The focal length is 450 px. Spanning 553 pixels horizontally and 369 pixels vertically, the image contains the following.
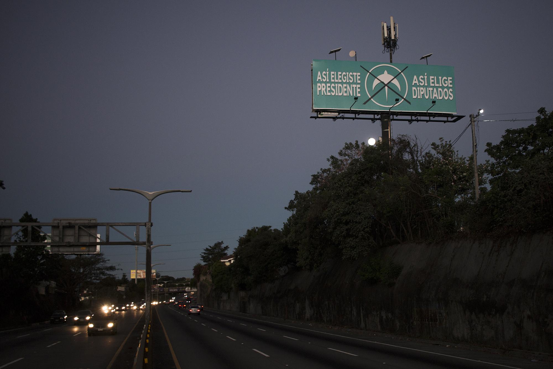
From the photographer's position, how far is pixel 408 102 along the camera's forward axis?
37125 mm

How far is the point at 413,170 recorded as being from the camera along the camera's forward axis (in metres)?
30.6

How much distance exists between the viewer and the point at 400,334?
2559cm

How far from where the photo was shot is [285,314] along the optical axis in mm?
49156

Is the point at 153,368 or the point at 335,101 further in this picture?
the point at 335,101

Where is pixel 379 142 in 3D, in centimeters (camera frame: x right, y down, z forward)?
(781, -314, 3447)

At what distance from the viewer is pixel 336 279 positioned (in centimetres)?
3747

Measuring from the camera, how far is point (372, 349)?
18.9 metres

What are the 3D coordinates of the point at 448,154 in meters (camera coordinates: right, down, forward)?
(11.01, -1.92, 29.19)

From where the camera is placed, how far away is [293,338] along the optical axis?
79.3 ft

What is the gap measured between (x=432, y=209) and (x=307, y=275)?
23034 mm

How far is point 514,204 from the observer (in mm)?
19453

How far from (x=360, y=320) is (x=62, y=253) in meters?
20.6

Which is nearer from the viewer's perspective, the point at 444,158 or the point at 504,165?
the point at 504,165

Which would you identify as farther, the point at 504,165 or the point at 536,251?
the point at 504,165

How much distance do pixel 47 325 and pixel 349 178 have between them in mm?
35817

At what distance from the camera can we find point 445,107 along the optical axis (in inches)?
1492

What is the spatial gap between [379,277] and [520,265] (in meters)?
11.8

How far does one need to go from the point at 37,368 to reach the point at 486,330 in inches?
671

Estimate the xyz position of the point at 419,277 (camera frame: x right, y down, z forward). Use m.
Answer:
(8.02, 5.22, 25.48)

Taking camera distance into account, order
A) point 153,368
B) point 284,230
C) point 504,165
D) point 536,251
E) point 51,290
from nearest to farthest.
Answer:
point 153,368
point 536,251
point 504,165
point 284,230
point 51,290

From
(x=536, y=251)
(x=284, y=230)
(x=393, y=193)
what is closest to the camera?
(x=536, y=251)

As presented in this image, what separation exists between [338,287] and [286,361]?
21.1m
